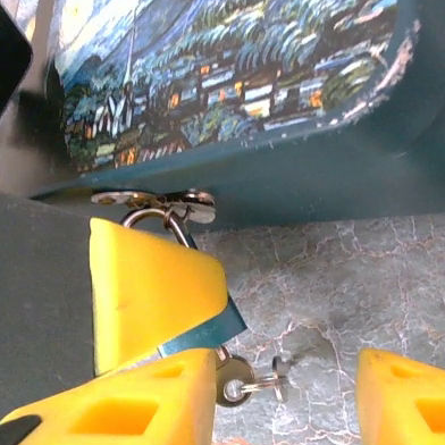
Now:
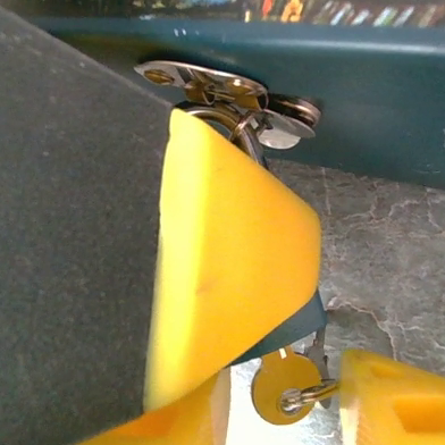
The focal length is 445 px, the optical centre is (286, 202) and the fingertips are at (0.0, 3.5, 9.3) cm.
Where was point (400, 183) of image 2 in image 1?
[316, 226]
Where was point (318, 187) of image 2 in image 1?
[268, 243]
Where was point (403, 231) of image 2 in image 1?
[327, 261]
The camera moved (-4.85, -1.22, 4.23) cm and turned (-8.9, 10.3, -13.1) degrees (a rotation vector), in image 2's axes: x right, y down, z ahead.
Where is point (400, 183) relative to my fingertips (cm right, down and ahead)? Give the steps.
In image 1: (316, 226)
Lens distortion: small
Corrected for the turn = (316, 226) rotated by (8.9, -10.3, 13.1) degrees = (238, 154)
Disparity in x = 238 - 400 = -162 px
Pixels from centre = 238 - 286 = -48 px
Depth = (focal length · move right - pixels from centre · move ahead) / disparity = (445 · (-4.85) - (-48) · 4.23) / (-162) = (-2158.25 - (-203.04)) / (-162) = -1955.21 / (-162) = 12.1 cm
Right of the camera = (x - centre x) · depth / focal length = (400 - 286) · 12.1 / 445 = 3.1 cm
Down from the camera = (y - centre y) · depth / focal length = (183 - 202) · 12.1 / 445 = -0.5 cm
Offset = (right, down, depth) - fingertips = (3.1, -0.5, 12.1) - (0.0, 3.5, 9.3) = (3.1, -4.0, 2.8) cm
If I closed now, would that point be between the fingertips? no
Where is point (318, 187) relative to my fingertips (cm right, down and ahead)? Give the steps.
In image 1: (268, 243)
Lens distortion: small
Corrected for the turn = (268, 243) rotated by (8.9, -10.3, 13.1) degrees = (186, 160)
Disparity in x = 186 - 318 = -132 px
Pixels from centre = 186 - 286 = -100 px
Depth = (focal length · move right - pixels from centre · move ahead) / disparity = (445 · (-4.85) - (-100) · 4.23) / (-132) = (-2158.25 - (-423)) / (-132) = -1735.25 / (-132) = 13.1 cm
Right of the camera = (x - centre x) · depth / focal length = (318 - 286) · 13.1 / 445 = 0.9 cm
Down from the camera = (y - centre y) · depth / focal length = (187 - 202) · 13.1 / 445 = -0.4 cm
Offset = (right, down, depth) - fingertips = (0.9, -0.4, 13.1) - (0.0, 3.5, 9.3) = (0.9, -3.9, 3.8) cm
If I closed now, would that point be between the fingertips? no
